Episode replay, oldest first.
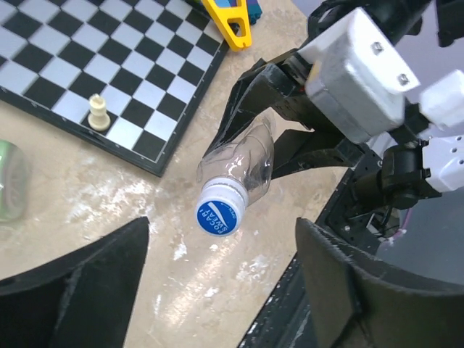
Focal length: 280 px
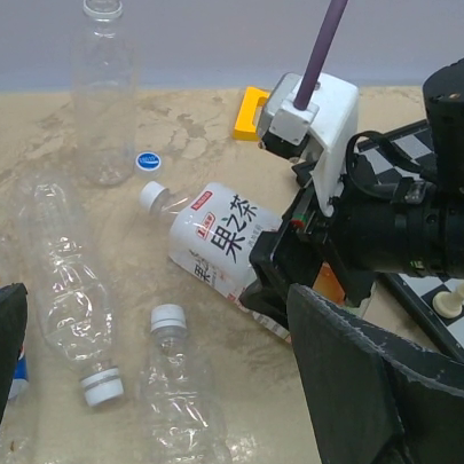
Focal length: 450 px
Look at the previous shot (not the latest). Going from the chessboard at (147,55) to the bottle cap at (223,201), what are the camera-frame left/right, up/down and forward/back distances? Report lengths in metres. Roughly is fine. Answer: 0.13 m to the right, 0.20 m down and 0.26 m back
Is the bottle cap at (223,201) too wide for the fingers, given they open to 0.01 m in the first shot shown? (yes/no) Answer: Yes
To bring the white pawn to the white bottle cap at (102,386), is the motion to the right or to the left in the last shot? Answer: Left
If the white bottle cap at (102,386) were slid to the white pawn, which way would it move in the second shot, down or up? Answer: Up
